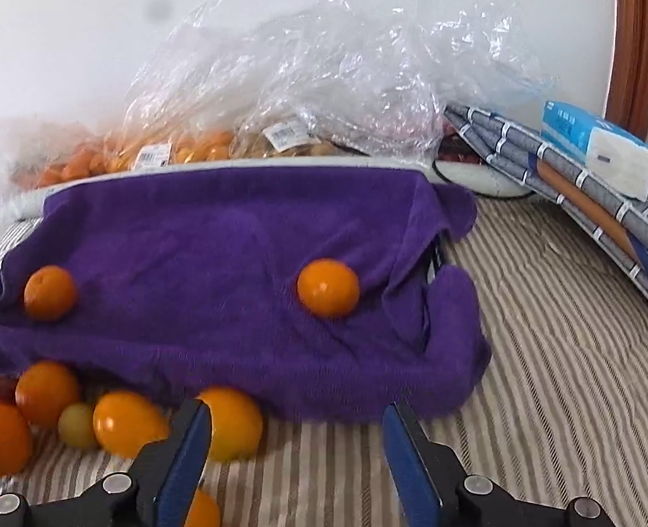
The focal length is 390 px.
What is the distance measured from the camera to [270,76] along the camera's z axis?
1.323ft

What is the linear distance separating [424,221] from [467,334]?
101mm

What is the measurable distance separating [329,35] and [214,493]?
16.72 inches

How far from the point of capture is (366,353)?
0.20 m

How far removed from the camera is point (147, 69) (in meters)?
0.41

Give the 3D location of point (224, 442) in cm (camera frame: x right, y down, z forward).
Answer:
(-4.1, 7.4, 14.6)

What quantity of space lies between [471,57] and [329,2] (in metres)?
0.15

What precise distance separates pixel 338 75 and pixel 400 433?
0.38 metres

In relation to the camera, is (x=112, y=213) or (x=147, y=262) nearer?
(x=147, y=262)

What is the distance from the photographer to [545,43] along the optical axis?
0.40 metres

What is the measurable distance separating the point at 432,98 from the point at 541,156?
0.11m

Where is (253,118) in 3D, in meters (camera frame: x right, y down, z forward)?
(-0.072, -0.155, 0.390)

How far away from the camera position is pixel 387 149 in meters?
0.34

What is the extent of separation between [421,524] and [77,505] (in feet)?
0.23

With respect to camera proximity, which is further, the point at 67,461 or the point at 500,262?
the point at 500,262

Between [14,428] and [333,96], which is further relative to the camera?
[333,96]

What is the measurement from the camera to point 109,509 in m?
0.05

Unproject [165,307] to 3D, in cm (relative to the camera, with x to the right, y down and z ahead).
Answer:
(-10.2, 2.7, 23.6)

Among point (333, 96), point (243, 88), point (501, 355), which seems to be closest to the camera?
point (501, 355)

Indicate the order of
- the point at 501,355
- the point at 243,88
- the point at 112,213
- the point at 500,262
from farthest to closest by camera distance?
the point at 243,88 → the point at 112,213 → the point at 500,262 → the point at 501,355

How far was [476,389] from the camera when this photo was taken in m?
0.18

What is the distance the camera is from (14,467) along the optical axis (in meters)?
0.13

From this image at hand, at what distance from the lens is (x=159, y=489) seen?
0.205 feet
